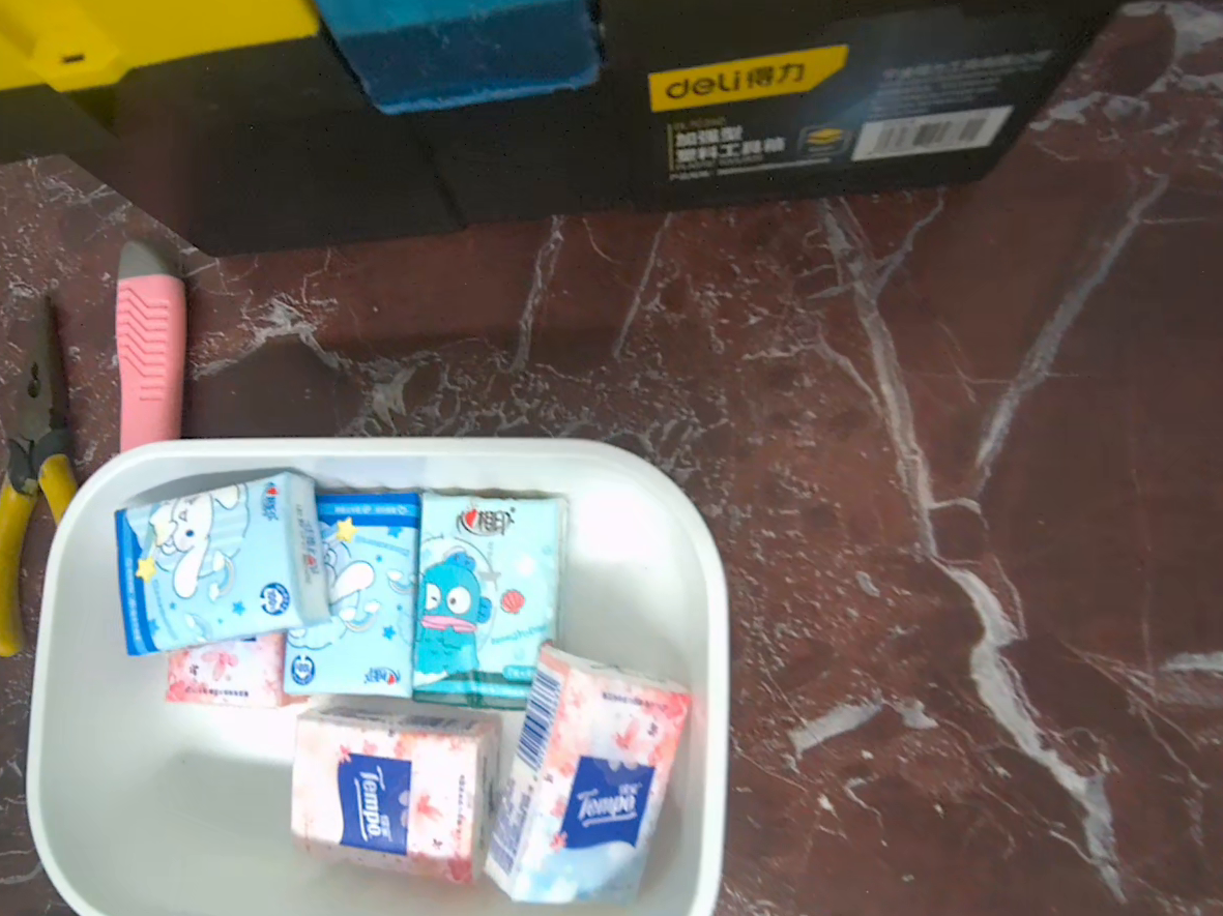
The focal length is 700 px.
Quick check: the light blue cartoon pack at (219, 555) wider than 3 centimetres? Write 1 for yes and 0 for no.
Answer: 1
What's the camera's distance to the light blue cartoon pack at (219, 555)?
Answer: It's roughly 25.2 centimetres from the lens.
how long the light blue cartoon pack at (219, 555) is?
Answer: Around 7.6 centimetres, longest side.
